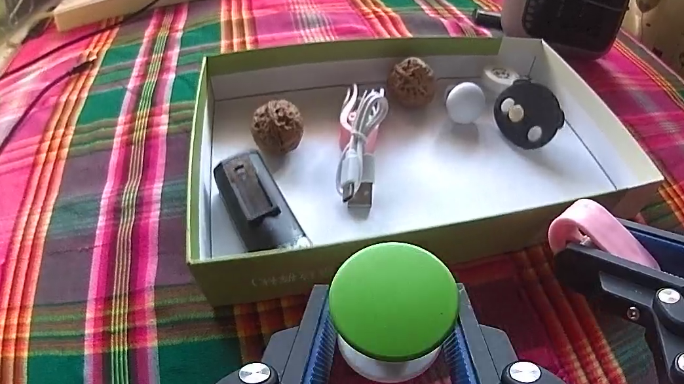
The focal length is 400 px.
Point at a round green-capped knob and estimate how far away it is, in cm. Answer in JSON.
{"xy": [392, 296], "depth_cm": 10.1}
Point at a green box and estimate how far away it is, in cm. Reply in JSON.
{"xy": [239, 278], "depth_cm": 14.4}
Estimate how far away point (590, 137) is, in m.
0.248
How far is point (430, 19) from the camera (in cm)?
34.9
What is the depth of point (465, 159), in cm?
23.2
